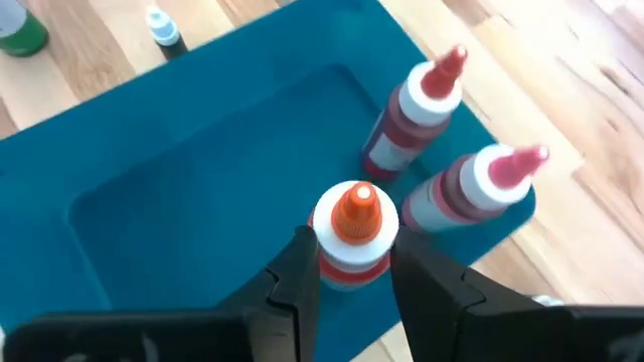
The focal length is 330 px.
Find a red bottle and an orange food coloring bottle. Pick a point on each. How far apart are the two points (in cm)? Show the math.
Red bottle: at (415, 111), depth ≈ 15.8 cm
Orange food coloring bottle: at (351, 230), depth ≈ 9.4 cm
Offset in the image plane ≈ 6.1 cm
Depth offset = 15.8 - 9.4 = 6.4 cm
Distance = √(offset in the image plane² + depth offset²) = √(6.1² + 6.4²) = 8.8 cm
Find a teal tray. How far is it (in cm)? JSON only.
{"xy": [191, 181], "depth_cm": 23.5}
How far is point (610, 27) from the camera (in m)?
0.305
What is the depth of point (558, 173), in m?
0.259
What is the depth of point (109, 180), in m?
0.228
